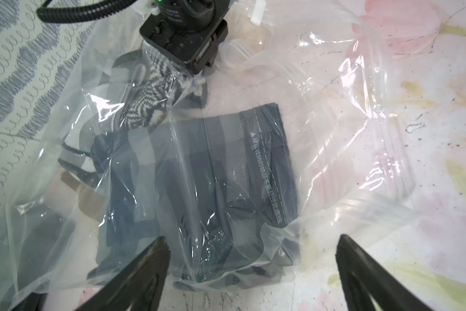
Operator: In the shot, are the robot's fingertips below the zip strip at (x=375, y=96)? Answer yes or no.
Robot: yes
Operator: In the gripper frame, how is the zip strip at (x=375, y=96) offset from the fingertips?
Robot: right 152 mm, up 33 mm, forward 165 mm
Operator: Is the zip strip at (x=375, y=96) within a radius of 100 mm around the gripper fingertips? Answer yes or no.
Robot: no
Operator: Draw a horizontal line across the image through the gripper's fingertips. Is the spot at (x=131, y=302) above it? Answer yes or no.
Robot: no
